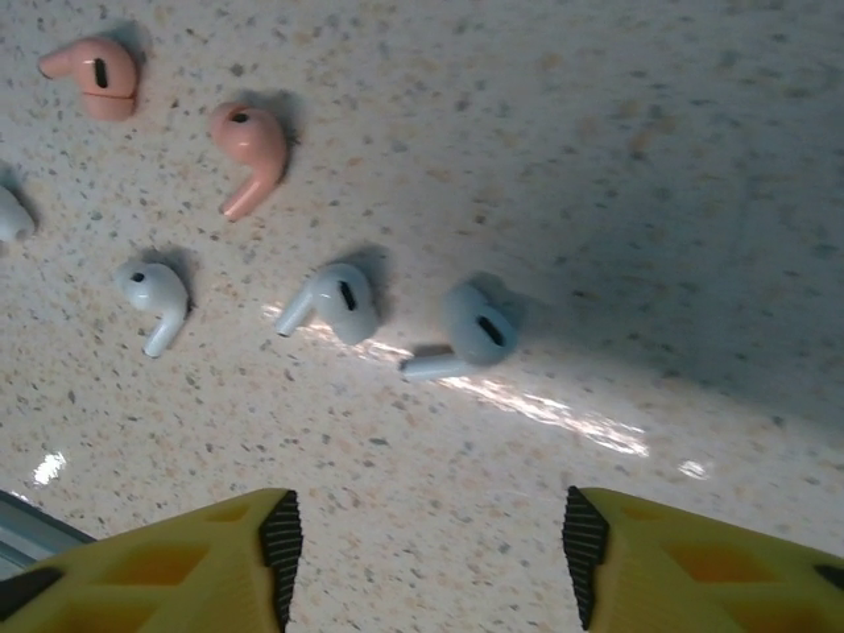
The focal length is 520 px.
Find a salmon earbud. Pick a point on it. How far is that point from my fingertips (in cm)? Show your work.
Where the fingertips would meet: at (431, 513), depth: about 9.3 cm
Salmon earbud: at (247, 132), depth: about 12.4 cm
Forward = object depth - fingertip depth = 12.4 - 9.3 = 3.1 cm
Right of the fingertips: about -4.4 cm
Down from the fingertips: about -8.0 cm
Straight-line distance = sqrt(forward^2 + right^2 + down^2) = sqrt(3.1^2 + (-4.4)^2 + (-8.0)^2) = 9.6 cm
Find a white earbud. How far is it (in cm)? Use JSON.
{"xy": [338, 290], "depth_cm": 12.8}
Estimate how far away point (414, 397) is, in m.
0.15
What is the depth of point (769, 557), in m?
0.06
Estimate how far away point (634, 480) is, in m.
0.13
